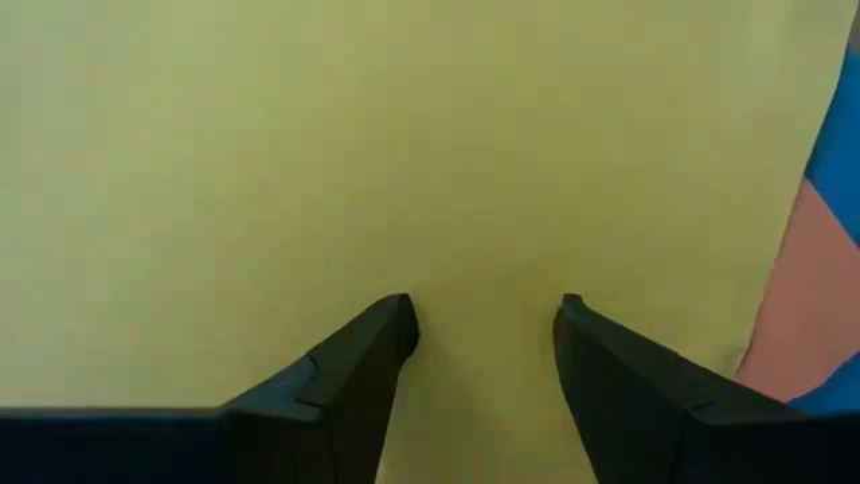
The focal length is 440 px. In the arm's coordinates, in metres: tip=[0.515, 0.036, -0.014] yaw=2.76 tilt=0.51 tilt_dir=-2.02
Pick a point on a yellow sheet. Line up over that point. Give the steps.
Yellow sheet: at (485, 256)
Spot straight below the gripper: (471, 322)
Offset right in the image ≈ 0.004 m
Offset up in the image ≈ 0.018 m
Image right, in the arm's axes = (cos(yaw), sin(yaw)) = (cos(2.76), sin(2.76)) = (-0.928, 0.372)
Image up, in the arm's axes = (-sin(yaw), cos(yaw)) = (-0.372, -0.928)
Move = offset right × image right + offset up × image up = 0.004 × (-0.928, 0.372) + 0.018 × (-0.372, -0.928) = (-0.010, -0.015) m
Target = tip + move = (0.515, 0.036) + (-0.010, -0.015) = (0.505, 0.021) m
Length of the move = √((-0.010)² + (-0.015)²) = 0.018 m
Already lined up (within 0.02 m)? 0.018 < 0.02, so yes
